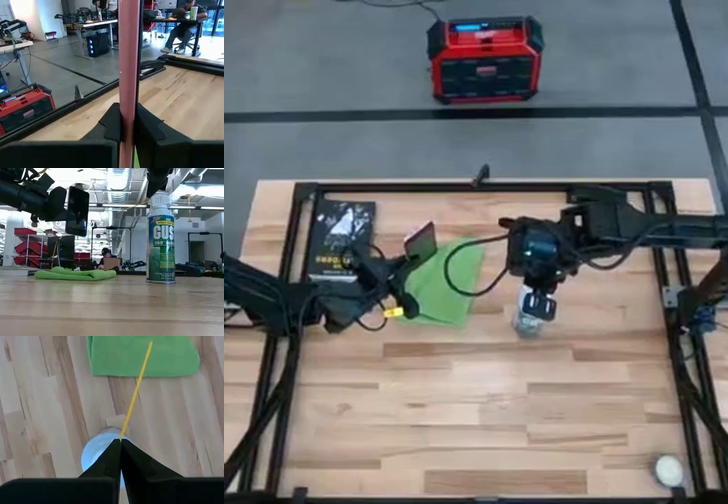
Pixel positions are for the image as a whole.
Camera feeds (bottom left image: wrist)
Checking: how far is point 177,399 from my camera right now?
329 millimetres.
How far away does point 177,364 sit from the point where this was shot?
310 millimetres.
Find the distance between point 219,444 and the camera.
324 millimetres.
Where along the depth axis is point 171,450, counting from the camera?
326 millimetres.
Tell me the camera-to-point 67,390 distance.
334 millimetres.
